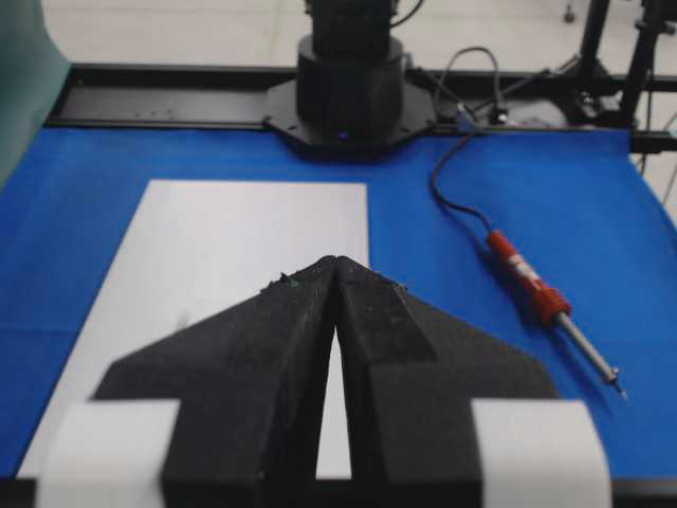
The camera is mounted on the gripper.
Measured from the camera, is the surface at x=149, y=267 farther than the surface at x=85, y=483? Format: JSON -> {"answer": true}
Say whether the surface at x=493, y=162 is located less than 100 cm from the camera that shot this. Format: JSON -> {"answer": true}
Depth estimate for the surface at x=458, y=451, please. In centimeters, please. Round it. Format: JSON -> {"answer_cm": 7}
